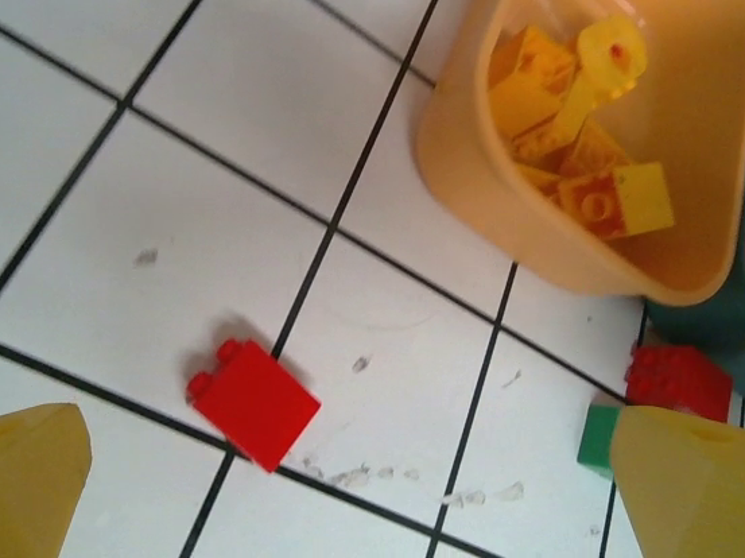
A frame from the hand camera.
1. After trading the spots of the red lego @ (x=251, y=399) and the yellow lego @ (x=531, y=69), which way would the red lego @ (x=251, y=399) have moved in the picture, left or right?
Right
2. From the camera's view, which way should the yellow lego @ (x=531, y=69) be slid if it is meant to get closer to the red lego @ (x=251, y=399) sideways: left or right?
Left
